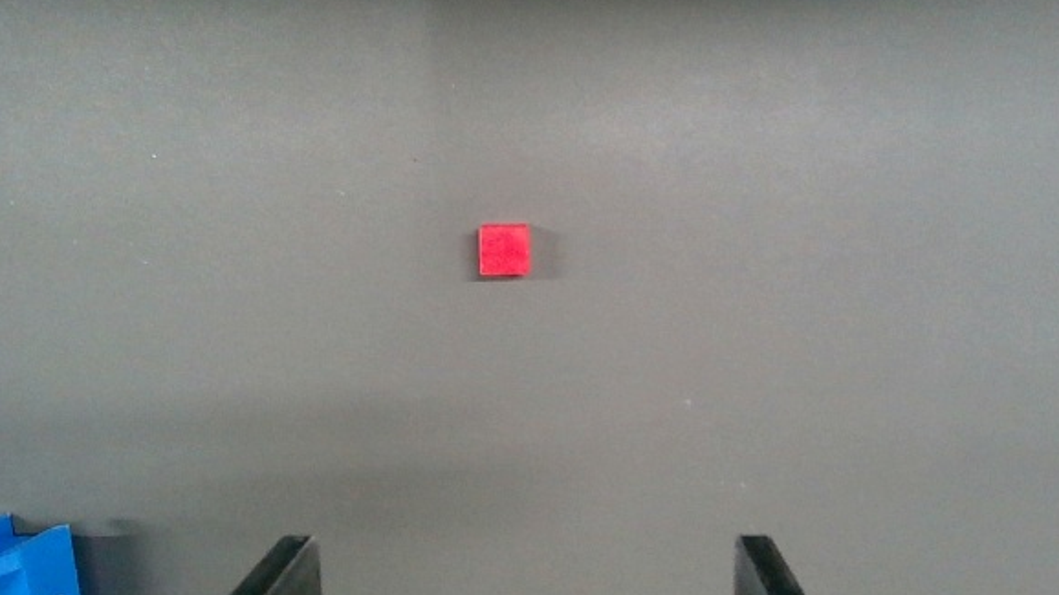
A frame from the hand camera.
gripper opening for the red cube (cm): 4
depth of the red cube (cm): 55
